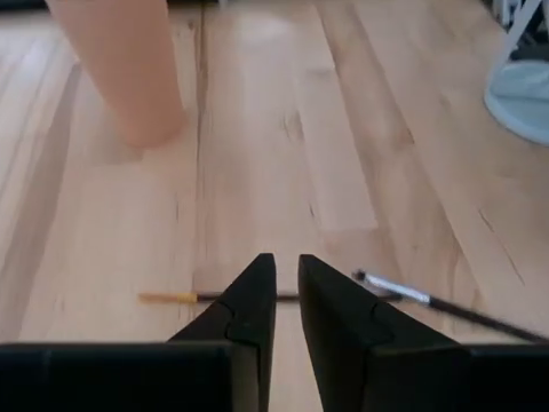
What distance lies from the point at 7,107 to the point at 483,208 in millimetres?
436

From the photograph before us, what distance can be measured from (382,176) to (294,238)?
90mm

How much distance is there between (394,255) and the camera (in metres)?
0.26

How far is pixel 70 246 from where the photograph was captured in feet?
0.85

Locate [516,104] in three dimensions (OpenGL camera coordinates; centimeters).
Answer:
(20.7, 8.7, -32.8)

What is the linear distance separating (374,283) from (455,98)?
8.21 inches

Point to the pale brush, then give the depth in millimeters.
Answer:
[184, 299], 239 millimeters

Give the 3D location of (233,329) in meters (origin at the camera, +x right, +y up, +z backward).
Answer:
(-0.007, -0.021, -0.064)

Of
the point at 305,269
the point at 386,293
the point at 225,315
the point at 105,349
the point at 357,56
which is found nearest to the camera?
the point at 105,349

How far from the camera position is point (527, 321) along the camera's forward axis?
23.3 cm

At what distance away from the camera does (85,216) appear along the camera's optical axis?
276mm

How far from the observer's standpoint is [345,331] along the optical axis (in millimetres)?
67

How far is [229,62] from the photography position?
1.265 ft

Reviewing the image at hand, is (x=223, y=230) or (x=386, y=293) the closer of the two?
(x=386, y=293)

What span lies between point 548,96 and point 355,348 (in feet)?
1.19

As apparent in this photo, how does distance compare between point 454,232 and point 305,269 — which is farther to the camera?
point 454,232

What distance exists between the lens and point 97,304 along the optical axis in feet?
0.77

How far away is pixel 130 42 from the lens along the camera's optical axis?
0.796ft
